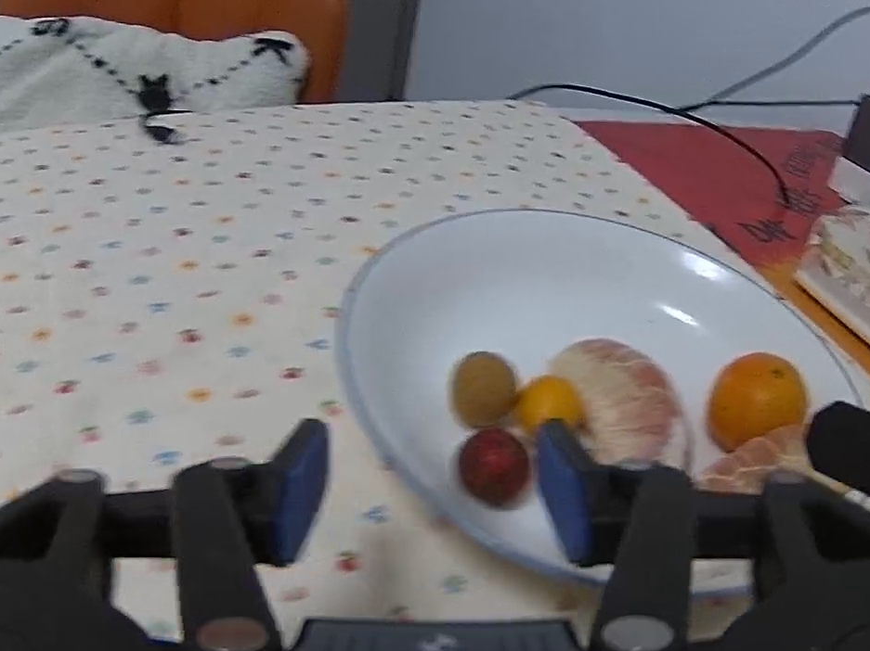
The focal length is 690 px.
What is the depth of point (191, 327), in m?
0.271
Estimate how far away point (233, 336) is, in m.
0.273
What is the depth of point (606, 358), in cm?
26.3
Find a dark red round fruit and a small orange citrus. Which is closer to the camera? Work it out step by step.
Dark red round fruit: at (492, 456), depth ≈ 20.6 cm
Small orange citrus: at (760, 394), depth ≈ 23.2 cm
Comparison: 20.6 < 23.2
Closer: dark red round fruit
